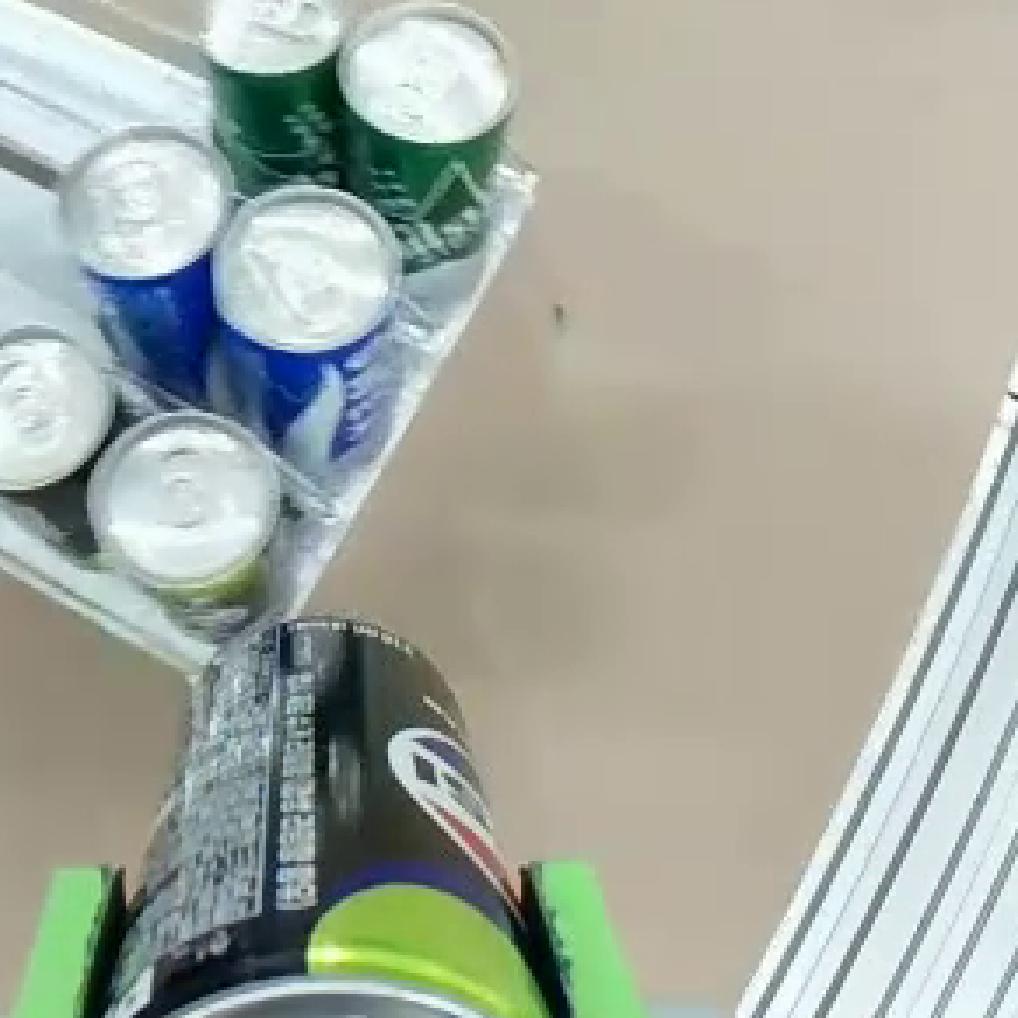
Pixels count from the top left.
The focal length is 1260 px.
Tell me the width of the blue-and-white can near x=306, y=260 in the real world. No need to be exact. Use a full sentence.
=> The physical width of the blue-and-white can near x=306, y=260 comes out to 5 cm.
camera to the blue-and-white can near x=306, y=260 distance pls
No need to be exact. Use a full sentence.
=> The camera is separated from the blue-and-white can near x=306, y=260 by 35 cm.
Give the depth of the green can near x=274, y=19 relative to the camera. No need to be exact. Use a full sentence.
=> The camera is separated from the green can near x=274, y=19 by 37 cm.
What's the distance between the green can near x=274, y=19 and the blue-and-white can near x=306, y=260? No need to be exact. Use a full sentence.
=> A string stretched from the green can near x=274, y=19 to the blue-and-white can near x=306, y=260 would measure 9 cm.
